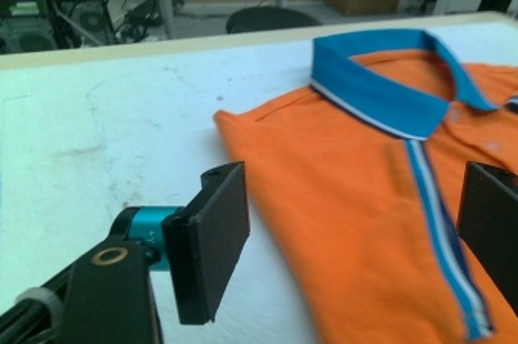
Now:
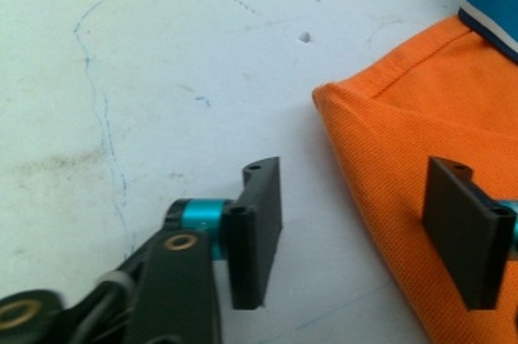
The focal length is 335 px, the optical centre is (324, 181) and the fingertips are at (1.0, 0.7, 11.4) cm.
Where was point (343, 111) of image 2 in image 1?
[228, 123]
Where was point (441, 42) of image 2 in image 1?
[295, 98]
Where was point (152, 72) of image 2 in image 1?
[130, 114]
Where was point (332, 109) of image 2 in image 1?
[222, 122]
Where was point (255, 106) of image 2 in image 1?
[186, 129]
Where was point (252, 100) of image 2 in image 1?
[185, 126]
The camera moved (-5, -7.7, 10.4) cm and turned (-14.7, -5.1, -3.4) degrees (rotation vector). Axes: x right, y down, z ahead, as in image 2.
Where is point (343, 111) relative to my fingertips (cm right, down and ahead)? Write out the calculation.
In image 1: (228, 123)
Lens distortion: small
Without the rotation = (228, 123) rotated by (14.7, 5.1, 3.4) degrees = (260, 25)
Shift in y = 25 − 111 = -86 px
Pixels from centre = 25 − 181 = -156 px
Depth = (focal length × move down − pixels from centre × move ahead) / shift = (335 × (-7.7) − (-156) × 10.4) / (-86) = (-2579.5 − (-1622.4)) / (-86) = -957.1 / (-86) = 11.1 cm
Right of the camera = (x − centre x) × depth / focal length = (343 − 324) × 11.1 / 335 = 0.6 cm
Down from the camera = (y − centre y) × depth / focal length = (111 − 181) × 11.1 / 335 = -2.3 cm
From the fingertips = (right, down, depth) − fingertips = (0.6, -2.3, 11.1) − (1.0, 0.7, 11.4) = (-0.4, -3.0, -0.3) cm
If I closed now, would that point be between the fingertips? no
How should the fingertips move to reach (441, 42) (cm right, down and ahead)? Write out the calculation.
In image 1: (295, 98)
Lens distortion: small
Without the rotation = (295, 98) rotated by (14.7, 5.1, 3.4) degrees = (332, -2)
Shift in x = 332 − 441 = -109 px
Pixels from centre = 332 − 324 = 8 px
Depth = (focal length × move right − pixels from centre × move ahead) / shift = (335 × (-5) − 8 × 10.4) / (-109) = (-1675 − 83.2) / (-109) = -1758.2 / (-109) = 16.1 cm
Right of the camera = (x − centre x) × depth / focal length = (441 − 324) × 16.1 / 335 = 5.6 cm
Down from the camera = (y − centre y) × depth / focal length = (42 − 181) × 16.1 / 335 = -6.7 cm
From the fingertips = (right, down, depth) − fingertips = (5.6, -6.7, 16.1) − (1.0, 0.7, 11.4) = (4.6, -7.4, 4.7) cm
If I closed now, would that point be between the fingertips? no
